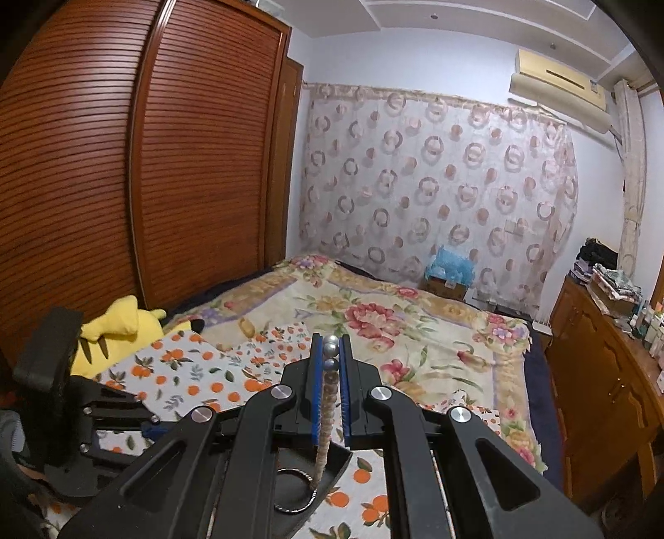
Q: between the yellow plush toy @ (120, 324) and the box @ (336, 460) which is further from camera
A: yellow plush toy
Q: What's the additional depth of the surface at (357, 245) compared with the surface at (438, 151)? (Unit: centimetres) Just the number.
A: 56
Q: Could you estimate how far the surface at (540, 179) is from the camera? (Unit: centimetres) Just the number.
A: 128
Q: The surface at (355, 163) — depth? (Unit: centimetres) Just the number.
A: 194
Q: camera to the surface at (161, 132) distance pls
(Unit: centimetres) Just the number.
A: 64
